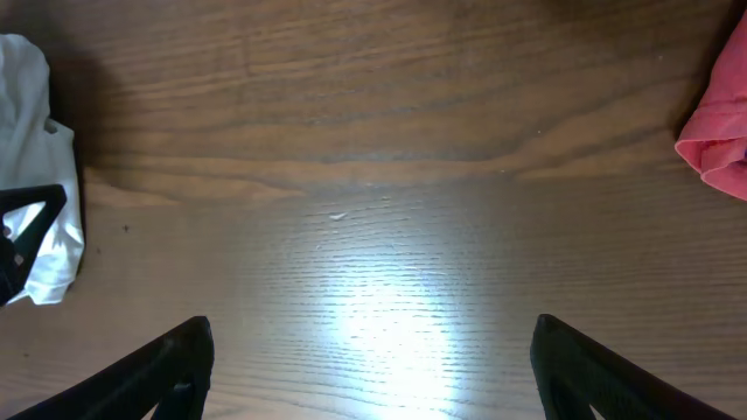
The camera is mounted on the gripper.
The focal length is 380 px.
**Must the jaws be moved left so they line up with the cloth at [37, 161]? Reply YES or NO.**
YES

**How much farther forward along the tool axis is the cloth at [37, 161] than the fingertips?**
About 188 millimeters

